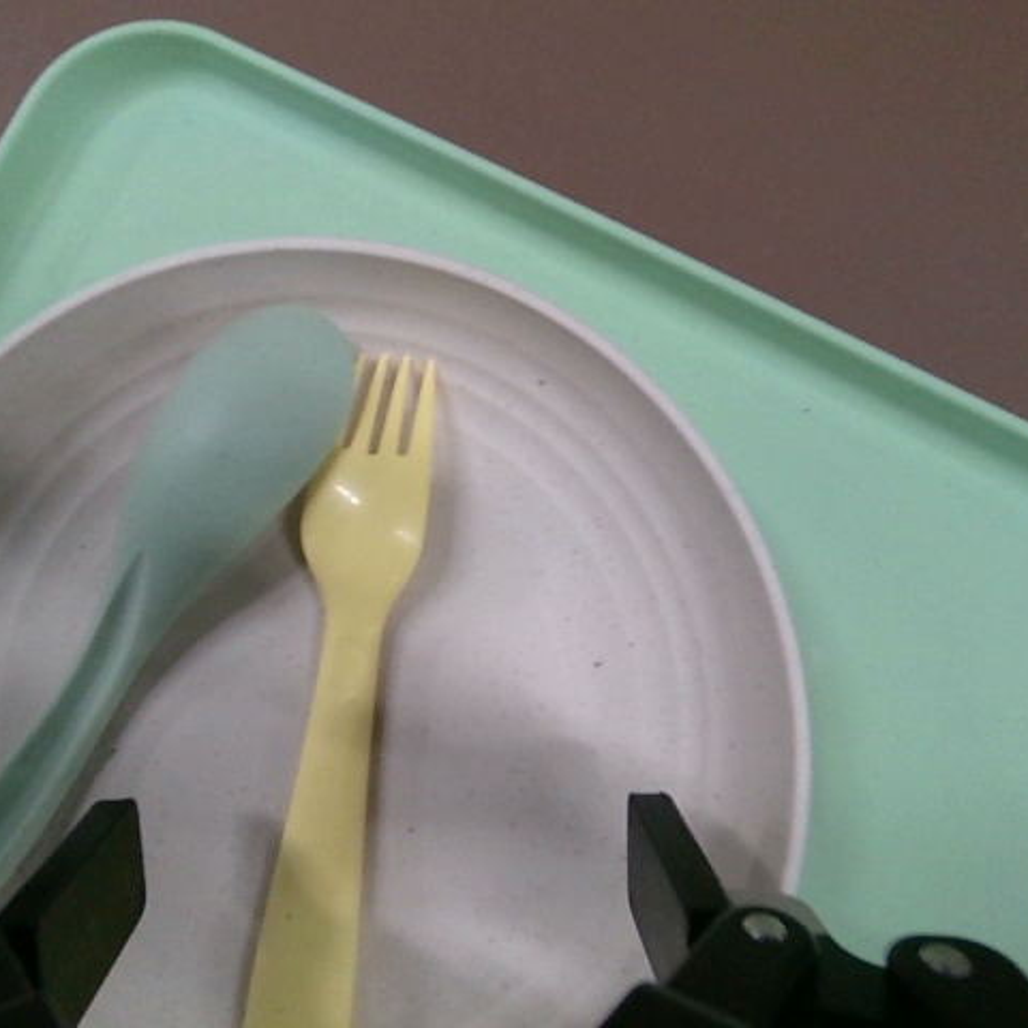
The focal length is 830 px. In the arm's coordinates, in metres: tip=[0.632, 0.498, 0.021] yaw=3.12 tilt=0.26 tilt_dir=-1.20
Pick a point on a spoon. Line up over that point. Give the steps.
Spoon: pixel (253, 416)
Where the gripper would land: (396, 805)
Gap right in the picture ≈ -0.025 m
Gap up in the picture ≈ 0.080 m
Picture right, in the arm's axes = (cos(yaw), sin(yaw)) = (cos(3.12), sin(3.12)) = (-1.000, 0.022)
Picture up, in the arm's axes = (-sin(yaw), cos(yaw)) = (-0.022, -1.000)
Move = gap right · picture right + gap up · picture up = -0.025 · (-1.000, 0.022) + 0.080 · (-0.022, -1.000) = (0.023, -0.081) m
Target = tip + move = (0.632, 0.498) + (0.023, -0.081) = (0.655, 0.417) m
Distance to move = √(0.023² + (-0.081)²) = 0.084 m
Lined up to begin with (within 0.02 m)? 0.084 ≥ 0.02, so no
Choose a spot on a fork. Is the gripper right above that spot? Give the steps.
Fork: pixel (363, 525)
Where the gripper would land: (396, 805)
Gap right in the picture ≈ -0.005 m
Gap up in the picture ≈ 0.059 m
Picture right, in the arm's axes = (cos(yaw), sin(yaw)) = (cos(3.12), sin(3.12)) = (-1.000, 0.022)
Picture up, in the arm's axes = (-sin(yaw), cos(yaw)) = (-0.022, -1.000)
Move = gap right · picture right + gap up · picture up = -0.005 · (-1.000, 0.022) + 0.059 · (-0.022, -1.000) = (0.004, -0.059) m
Target = tip + move = (0.632, 0.498) + (0.004, -0.059) = (0.636, 0.439) m
Distance to move = √(0.004² + (-0.059)²) = 0.059 m
Lined up (within 0.02 m)? 0.059 ≥ 0.02, so no
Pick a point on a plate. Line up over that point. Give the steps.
Plate: pixel (592, 652)
Where the gripper would land: (396, 805)
Gap right in the picture ≈ 0.042 m
Gap up in the picture ≈ 0.032 m
Picture right, in the arm's axes = (cos(yaw), sin(yaw)) = (cos(3.12), sin(3.12)) = (-1.000, 0.022)
Picture up, in the arm's axes = (-sin(yaw), cos(yaw)) = (-0.022, -1.000)
Move = gap right · picture right + gap up · picture up = 0.042 · (-1.000, 0.022) + 0.032 · (-0.022, -1.000) = (-0.043, -0.031) m
Target = tip + move = (0.632, 0.498) + (-0.043, -0.031) = (0.589, 0.467) m
Distance to move = √((-0.043)² + (-0.031)²) = 0.053 m
Lined up to begin with (within 0.02 m)? 0.053 ≥ 0.02, so no
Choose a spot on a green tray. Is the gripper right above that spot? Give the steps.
Green tray: pixel (943, 536)
Where the gripper would land: (396, 805)
Gap right in the picture ≈ 0.119 m
Gap up in the picture ≈ 0.056 m
Picture right, in the arm's axes = (cos(yaw), sin(yaw)) = (cos(3.12), sin(3.12)) = (-1.000, 0.022)
Picture up, in the arm's axes = (-sin(yaw), cos(yaw)) = (-0.022, -1.000)
Move = gap right · picture right + gap up · picture up = 0.119 · (-1.000, 0.022) + 0.056 · (-0.022, -1.000) = (-0.120, -0.053) m
Target = tip + move = (0.632, 0.498) + (-0.120, -0.053) = (0.512, 0.445) m
Distance to move = √((-0.120)² + (-0.053)²) = 0.131 m
Lined up (within 0.02 m)? 0.131 ≥ 0.02, so no
